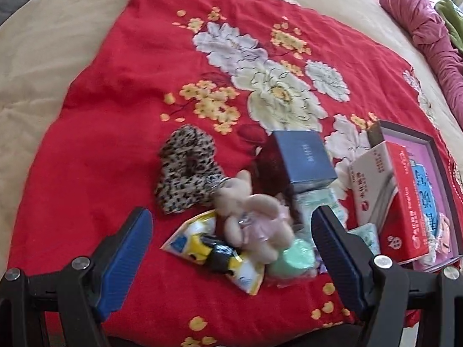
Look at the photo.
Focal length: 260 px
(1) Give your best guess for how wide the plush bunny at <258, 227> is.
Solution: 0.065 m
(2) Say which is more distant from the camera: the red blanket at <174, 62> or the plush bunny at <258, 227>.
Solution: The red blanket
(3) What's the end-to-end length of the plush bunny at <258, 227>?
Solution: 0.093 m
